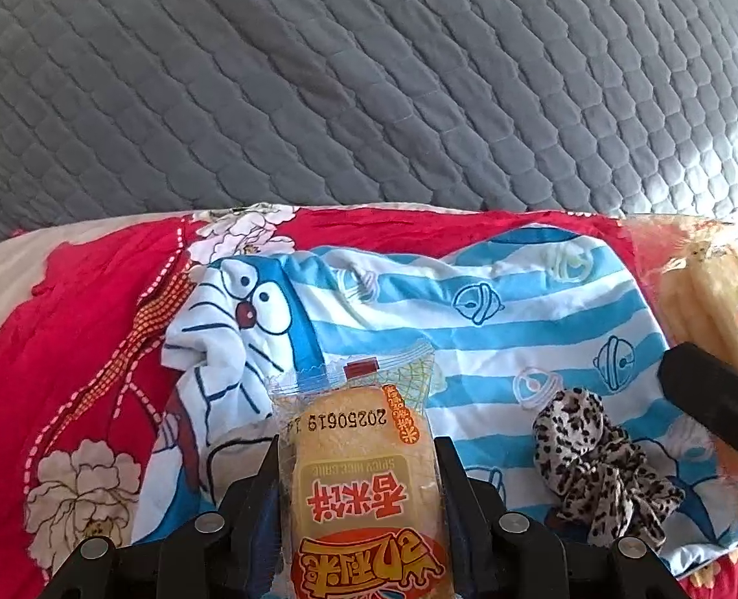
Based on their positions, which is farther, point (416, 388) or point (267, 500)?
point (416, 388)

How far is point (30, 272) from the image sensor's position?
1.085 ft

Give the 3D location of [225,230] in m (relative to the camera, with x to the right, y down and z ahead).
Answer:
(-0.135, -0.067, 0.360)

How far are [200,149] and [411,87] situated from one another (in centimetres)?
25.6

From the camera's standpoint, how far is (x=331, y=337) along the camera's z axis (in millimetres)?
268

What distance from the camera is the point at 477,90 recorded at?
0.425m

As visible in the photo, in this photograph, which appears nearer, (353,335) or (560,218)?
(353,335)

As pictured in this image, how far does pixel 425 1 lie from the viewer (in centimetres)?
36.5

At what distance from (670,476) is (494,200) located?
0.400 metres

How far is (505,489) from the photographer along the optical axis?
0.188 m

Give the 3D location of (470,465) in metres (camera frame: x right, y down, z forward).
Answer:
(0.055, 0.089, 0.198)

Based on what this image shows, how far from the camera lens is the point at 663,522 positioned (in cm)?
15.0

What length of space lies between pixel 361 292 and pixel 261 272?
6.9cm

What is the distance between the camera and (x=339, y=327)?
10.66 inches

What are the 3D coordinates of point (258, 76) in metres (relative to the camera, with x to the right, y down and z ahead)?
(-0.123, -0.258, 0.395)

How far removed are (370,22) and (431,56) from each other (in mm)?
80

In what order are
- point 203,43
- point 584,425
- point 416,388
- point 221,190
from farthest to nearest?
point 221,190
point 203,43
point 584,425
point 416,388

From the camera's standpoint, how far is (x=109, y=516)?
0.539 ft

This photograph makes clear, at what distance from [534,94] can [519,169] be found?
0.105 meters

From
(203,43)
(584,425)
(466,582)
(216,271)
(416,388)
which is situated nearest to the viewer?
(466,582)

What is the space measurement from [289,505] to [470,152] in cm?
46.4

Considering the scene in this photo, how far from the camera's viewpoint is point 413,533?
0.079 m

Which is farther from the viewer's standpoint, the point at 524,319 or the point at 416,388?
the point at 524,319
